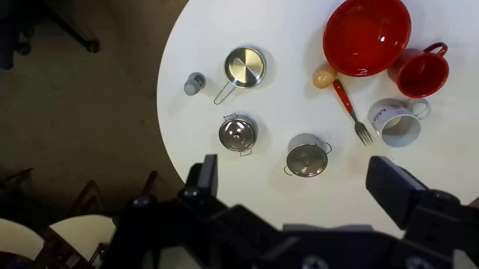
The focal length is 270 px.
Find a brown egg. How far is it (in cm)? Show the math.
Position in the image: (324, 76)
Edge pixels: (315, 86), (333, 68)
Size in the image = √((333 - 315)² + (86 - 68)²) = 25 px
Real size ≈ 5.4 cm
Distance = focal length × real size / size in the image = 270 × 5.4 / 25 = 58.3 cm
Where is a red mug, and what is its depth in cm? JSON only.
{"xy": [417, 72], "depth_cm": 58.7}
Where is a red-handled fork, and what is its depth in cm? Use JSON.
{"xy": [344, 96], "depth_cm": 62.4}
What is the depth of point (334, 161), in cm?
74.7
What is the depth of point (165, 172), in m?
1.861
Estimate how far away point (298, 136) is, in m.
0.718
